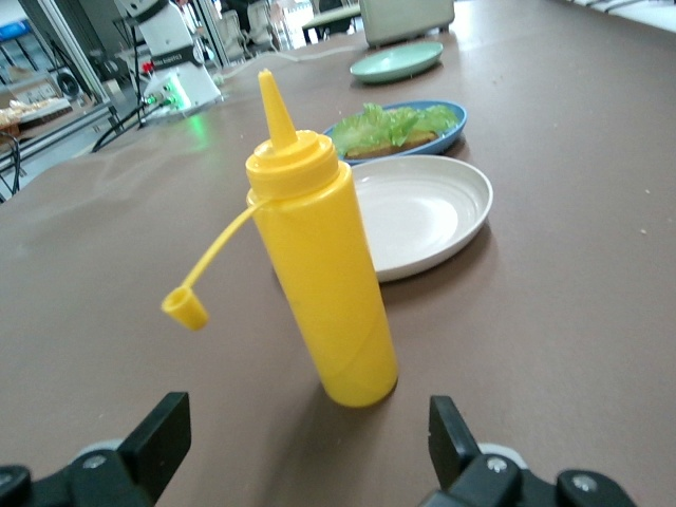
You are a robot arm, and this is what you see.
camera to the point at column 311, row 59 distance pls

1.29 m

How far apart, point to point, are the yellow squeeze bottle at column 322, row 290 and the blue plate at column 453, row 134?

0.35 m

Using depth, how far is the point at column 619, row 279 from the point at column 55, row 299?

0.52 m

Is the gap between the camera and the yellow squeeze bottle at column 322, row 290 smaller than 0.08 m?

Nope

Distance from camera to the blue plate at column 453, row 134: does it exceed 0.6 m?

Nope

